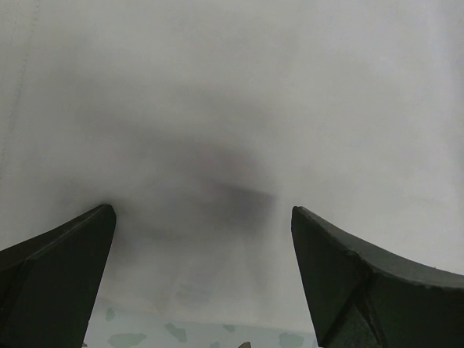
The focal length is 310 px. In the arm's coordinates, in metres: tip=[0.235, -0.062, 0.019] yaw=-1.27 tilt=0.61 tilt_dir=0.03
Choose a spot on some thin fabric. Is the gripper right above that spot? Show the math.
Thin fabric: at (206, 103)
Where the gripper would land: (198, 204)
Gap right in the picture ≈ 0.004 m
Gap up in the picture ≈ 0.051 m
Picture right, in the arm's axes = (cos(yaw), sin(yaw)) = (cos(-1.27), sin(-1.27)) = (0.296, -0.955)
Picture up, in the arm's axes = (-sin(yaw), cos(yaw)) = (0.955, 0.296)
Move = gap right × picture right + gap up × picture up = 0.004 × (0.296, -0.955) + 0.051 × (0.955, 0.296) = (0.050, 0.011) m
Goal = tip + move = (0.235, -0.062) + (0.050, 0.011) = (0.285, -0.051) m
Distance to move = √(0.050² + 0.011²) = 0.051 m
Lined up (within 0.02 m)? 0.051 ≥ 0.02, so no
